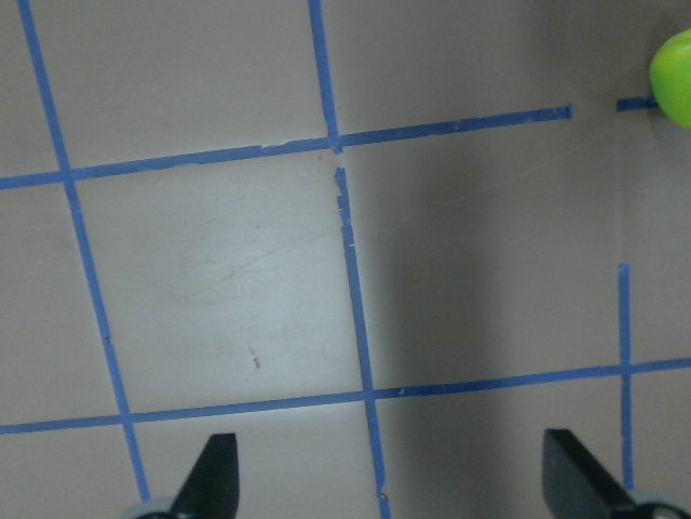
**Question:** Less than 17 cm between the lens and the spot at x=24, y=78? Answer yes or no.
**Answer:** No

**Question:** What's the range from the camera to the spot at x=152, y=387? Report lengths in centimetres.
**Answer:** 48.2 cm

**Question:** Taking 100 cm as the threshold, is the spot at x=175, y=342 beyond it from the camera? Answer yes or no.
**Answer:** No

